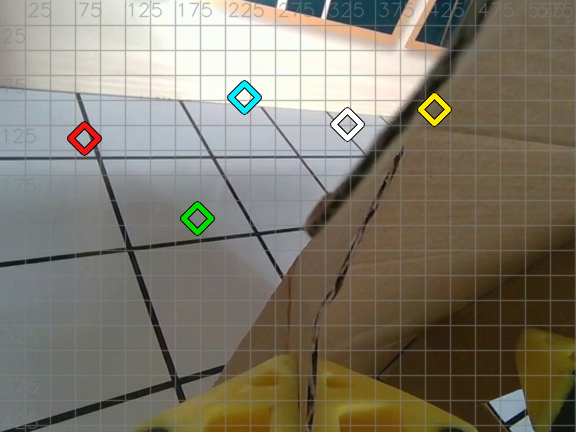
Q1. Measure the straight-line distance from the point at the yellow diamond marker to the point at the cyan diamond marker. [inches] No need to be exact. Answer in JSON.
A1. {"value_in": 18}

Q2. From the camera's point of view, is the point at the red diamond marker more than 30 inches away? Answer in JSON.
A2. {"value": false}

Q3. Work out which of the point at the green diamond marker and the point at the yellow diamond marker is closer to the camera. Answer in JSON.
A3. {"value": "point at the yellow diamond marker"}

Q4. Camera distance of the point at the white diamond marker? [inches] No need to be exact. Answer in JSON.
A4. {"value_in": 22}

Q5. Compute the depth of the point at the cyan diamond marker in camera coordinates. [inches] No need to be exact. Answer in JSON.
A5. {"value_in": 19}

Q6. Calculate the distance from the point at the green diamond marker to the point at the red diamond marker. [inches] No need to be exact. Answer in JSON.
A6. {"value_in": 5}

